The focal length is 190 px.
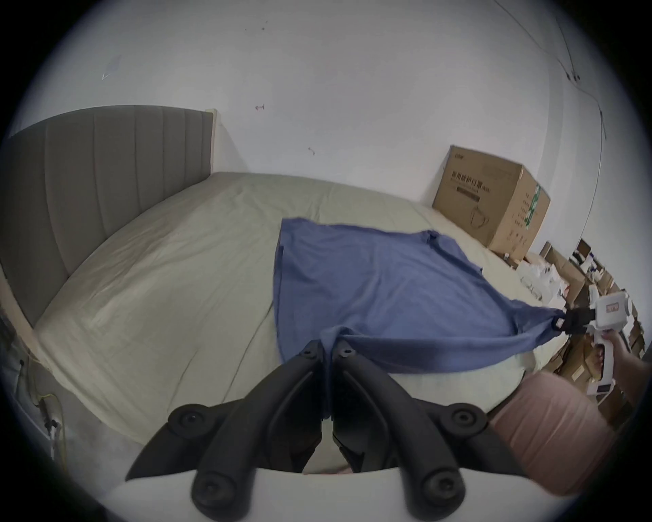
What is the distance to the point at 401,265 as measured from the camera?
0.42 meters

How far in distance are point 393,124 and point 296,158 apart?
625 mm

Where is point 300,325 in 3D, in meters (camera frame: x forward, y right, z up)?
(0.244, -0.034, -0.084)

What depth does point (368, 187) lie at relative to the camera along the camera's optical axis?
1.15 metres

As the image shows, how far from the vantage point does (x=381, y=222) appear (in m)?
0.64

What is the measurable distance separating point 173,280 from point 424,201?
4.798 feet

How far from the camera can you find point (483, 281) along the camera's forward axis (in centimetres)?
41.1

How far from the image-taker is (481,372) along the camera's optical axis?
213 mm

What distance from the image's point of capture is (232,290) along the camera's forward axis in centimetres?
27.0

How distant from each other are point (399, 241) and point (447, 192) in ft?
3.09

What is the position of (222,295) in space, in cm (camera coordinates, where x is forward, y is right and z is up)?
(25.6, -15.3, -5.0)

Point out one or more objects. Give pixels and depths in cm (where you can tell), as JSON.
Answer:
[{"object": "shirt", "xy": [388, 290], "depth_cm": 33.9}, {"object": "grey headboard", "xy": [91, 197]}]

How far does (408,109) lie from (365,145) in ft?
1.25

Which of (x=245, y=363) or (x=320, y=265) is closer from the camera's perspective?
(x=245, y=363)

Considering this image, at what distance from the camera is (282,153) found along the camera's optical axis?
0.97m

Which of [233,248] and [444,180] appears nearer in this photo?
[233,248]

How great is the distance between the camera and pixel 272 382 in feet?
0.21

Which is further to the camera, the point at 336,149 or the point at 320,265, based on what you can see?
the point at 336,149
